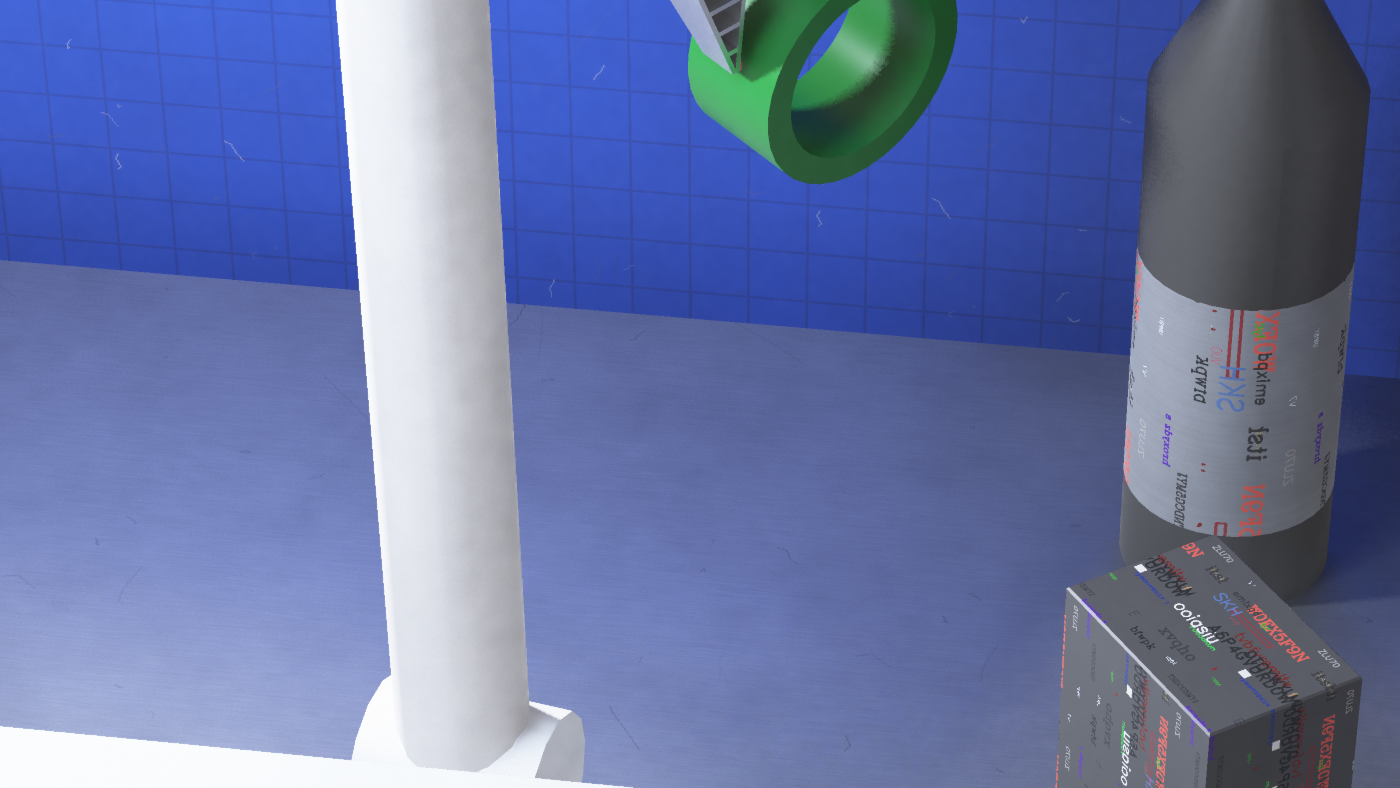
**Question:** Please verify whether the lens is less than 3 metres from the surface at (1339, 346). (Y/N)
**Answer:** Y.

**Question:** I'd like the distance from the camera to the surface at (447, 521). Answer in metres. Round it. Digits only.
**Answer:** 1.5

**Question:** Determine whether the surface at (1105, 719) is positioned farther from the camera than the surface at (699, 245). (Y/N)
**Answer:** N.

